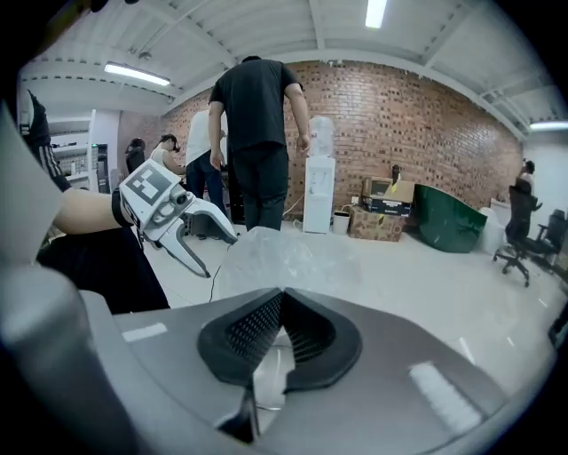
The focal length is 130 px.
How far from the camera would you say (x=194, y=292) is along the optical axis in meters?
0.652

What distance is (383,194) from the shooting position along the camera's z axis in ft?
4.051

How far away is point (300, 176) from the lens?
70.09 inches

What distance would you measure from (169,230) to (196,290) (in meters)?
0.741

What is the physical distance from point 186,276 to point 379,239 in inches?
72.96

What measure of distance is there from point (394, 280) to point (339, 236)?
0.778 meters

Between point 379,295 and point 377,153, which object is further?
point 377,153

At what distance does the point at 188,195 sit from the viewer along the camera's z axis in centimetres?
19.7

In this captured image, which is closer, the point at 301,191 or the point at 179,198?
the point at 179,198

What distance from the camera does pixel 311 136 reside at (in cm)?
126.6

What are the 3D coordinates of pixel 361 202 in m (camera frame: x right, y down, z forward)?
(1.040, -0.280, 1.648)

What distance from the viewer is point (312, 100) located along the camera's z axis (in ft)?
4.549

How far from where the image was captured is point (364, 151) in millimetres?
1446

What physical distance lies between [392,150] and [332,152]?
2.906ft

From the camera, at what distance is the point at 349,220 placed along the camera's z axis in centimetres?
150.4

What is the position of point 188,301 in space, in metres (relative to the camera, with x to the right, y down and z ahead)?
(-0.534, 0.438, 0.586)

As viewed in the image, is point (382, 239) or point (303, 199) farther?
point (303, 199)

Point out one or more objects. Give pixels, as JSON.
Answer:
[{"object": "trash bag", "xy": [284, 262]}]
